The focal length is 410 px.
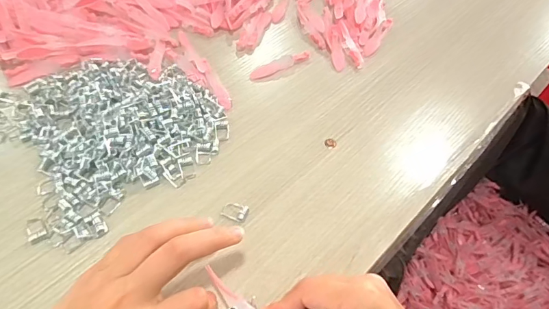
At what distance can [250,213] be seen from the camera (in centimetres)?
36.8

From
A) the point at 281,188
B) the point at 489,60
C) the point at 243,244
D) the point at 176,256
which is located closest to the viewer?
the point at 176,256

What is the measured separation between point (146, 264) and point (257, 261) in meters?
0.112

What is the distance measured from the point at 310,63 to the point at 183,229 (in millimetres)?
282

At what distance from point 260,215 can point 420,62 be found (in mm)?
290

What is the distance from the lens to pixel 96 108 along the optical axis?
0.414 metres

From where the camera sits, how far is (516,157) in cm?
105.1

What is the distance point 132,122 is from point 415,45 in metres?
0.358

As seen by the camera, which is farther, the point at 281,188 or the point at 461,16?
the point at 461,16

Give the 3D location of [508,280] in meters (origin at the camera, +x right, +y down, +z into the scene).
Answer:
(0.558, 0.301, 0.989)

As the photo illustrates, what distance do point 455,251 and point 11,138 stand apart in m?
0.975

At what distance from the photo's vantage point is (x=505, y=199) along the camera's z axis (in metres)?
1.116

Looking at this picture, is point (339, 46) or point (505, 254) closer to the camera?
point (339, 46)

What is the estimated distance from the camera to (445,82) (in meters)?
0.484

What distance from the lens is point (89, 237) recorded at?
34.2 centimetres

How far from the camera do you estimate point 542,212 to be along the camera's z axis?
42.68 inches

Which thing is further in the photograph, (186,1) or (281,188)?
(186,1)

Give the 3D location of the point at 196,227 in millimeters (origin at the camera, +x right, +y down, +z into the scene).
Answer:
(-53, 50, 285)

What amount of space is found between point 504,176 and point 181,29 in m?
0.968

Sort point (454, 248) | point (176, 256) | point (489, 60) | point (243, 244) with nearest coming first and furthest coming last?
point (176, 256) → point (243, 244) → point (489, 60) → point (454, 248)

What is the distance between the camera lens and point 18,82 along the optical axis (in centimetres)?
43.8

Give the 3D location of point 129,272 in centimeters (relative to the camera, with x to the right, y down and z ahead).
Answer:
(-8.9, 7.2, 25.5)

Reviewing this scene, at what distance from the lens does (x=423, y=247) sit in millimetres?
1048
